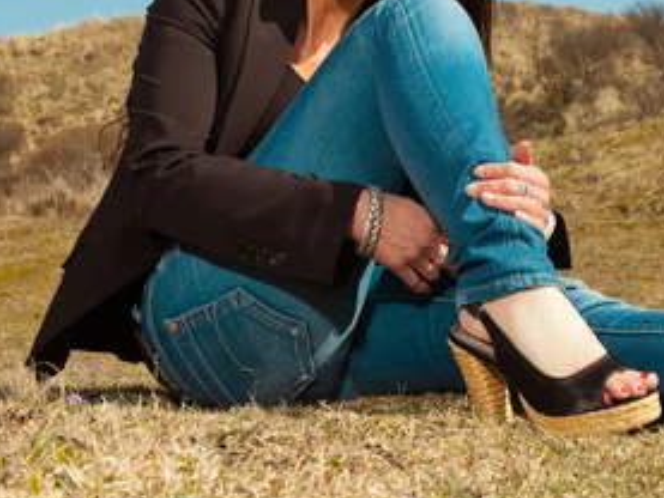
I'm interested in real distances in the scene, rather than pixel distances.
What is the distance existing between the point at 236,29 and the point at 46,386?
0.99 m

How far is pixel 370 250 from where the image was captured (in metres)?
2.88

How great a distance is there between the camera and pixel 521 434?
2726mm

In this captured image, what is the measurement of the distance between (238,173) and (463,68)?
53cm

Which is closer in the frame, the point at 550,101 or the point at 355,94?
the point at 355,94

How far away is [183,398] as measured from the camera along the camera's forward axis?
332 cm

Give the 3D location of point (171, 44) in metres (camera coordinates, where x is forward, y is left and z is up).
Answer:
(3.09, 0.37, 0.47)

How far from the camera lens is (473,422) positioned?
2.88m

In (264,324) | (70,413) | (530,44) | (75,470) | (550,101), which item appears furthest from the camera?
(530,44)

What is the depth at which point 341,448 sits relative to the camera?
244 cm

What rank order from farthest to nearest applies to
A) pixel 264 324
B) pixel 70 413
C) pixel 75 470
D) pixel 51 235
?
pixel 51 235 > pixel 264 324 > pixel 70 413 > pixel 75 470

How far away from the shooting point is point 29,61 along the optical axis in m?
39.1

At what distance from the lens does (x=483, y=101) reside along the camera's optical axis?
279 centimetres

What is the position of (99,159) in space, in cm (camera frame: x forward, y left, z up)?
(2206, 377, 147)

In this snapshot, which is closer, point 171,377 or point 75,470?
point 75,470

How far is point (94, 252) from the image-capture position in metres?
3.20

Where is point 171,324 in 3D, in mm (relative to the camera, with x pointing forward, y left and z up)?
(3109, 365, -171)

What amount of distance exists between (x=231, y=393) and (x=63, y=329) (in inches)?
16.6

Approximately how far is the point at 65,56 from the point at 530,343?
3746 cm

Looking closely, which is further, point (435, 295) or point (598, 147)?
point (598, 147)

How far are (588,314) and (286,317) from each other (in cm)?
67

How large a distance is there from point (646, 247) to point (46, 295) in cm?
435

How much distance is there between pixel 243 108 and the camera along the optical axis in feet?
10.6
